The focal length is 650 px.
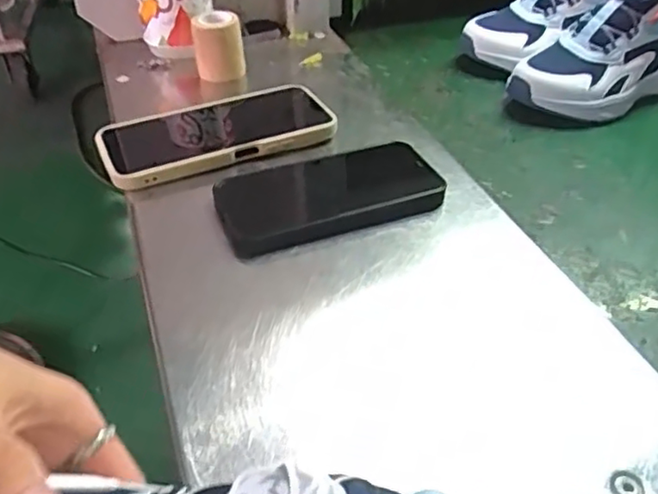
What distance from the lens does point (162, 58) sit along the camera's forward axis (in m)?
0.62

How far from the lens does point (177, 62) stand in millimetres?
621

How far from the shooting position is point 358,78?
59.4 centimetres

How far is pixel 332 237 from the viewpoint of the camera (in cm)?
41.2

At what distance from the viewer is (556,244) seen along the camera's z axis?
45.4 centimetres

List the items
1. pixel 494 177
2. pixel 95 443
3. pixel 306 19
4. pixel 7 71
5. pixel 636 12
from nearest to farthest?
pixel 95 443, pixel 494 177, pixel 636 12, pixel 306 19, pixel 7 71

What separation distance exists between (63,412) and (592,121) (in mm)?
518

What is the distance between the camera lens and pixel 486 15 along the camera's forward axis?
67.6 cm

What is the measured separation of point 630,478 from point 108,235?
1.77m

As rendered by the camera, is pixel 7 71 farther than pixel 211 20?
Yes

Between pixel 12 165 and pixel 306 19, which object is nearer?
pixel 306 19

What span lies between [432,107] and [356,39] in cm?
18.3

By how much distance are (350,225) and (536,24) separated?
387 mm

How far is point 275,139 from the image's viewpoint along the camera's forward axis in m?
0.48

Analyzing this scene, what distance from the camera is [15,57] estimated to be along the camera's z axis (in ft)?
6.51

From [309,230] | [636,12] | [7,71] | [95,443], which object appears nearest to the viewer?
[95,443]

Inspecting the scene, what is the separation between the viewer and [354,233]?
0.42m

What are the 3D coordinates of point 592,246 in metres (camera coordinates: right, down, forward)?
(0.187, -0.001, 0.447)

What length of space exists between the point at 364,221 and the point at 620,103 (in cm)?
33.6

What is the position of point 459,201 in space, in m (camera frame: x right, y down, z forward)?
(0.091, -0.032, 0.444)

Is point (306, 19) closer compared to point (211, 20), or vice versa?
point (211, 20)

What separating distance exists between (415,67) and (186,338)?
46.0 centimetres

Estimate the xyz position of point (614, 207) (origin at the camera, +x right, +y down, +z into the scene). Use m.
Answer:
(0.219, -0.030, 0.483)
